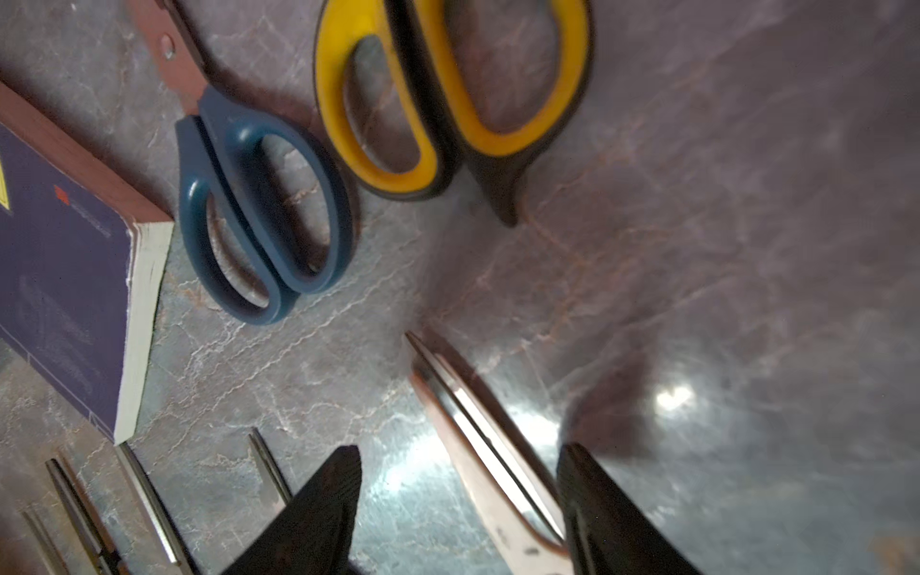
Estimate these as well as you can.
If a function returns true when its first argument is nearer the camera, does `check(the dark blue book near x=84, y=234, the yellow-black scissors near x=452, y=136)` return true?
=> no
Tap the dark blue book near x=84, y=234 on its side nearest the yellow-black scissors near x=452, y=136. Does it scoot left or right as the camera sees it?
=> left
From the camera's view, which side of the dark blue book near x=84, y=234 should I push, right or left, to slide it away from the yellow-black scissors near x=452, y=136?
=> right
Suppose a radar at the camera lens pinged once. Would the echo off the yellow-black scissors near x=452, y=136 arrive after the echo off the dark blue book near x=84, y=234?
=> no
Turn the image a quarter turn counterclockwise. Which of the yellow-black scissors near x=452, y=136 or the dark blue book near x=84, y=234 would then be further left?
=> the yellow-black scissors
